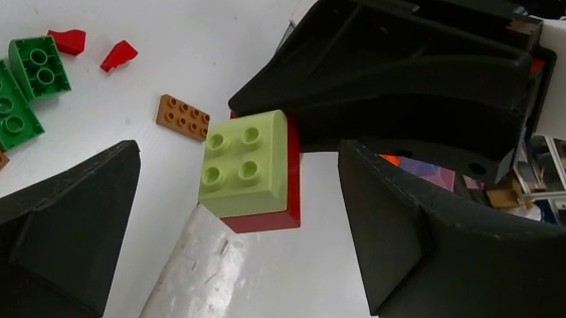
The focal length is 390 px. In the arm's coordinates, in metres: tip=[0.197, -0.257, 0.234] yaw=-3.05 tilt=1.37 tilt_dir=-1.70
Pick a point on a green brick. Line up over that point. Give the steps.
Green brick: pixel (244, 172)
Spot straight below the gripper: (204, 156)
Error right in the image ≈ 0.009 m
Error up in the image ≈ -0.007 m
Image right, in the arm's axes = (cos(yaw), sin(yaw)) = (cos(-3.05), sin(-3.05)) = (-0.996, -0.091)
Image up, in the arm's axes = (-sin(yaw), cos(yaw)) = (0.091, -0.996)
Move = error right · image right + error up · image up = 0.009 · (-0.996, -0.091) + (-0.007) · (0.091, -0.996) = (-0.010, 0.006) m
Goal = tip + move = (0.197, -0.257) + (-0.010, 0.006) = (0.187, -0.251) m
Length of the move = √((-0.010)² + 0.006²) = 0.012 m
Lined up before moving (within 0.02 m)? 0.012 < 0.02, so yes
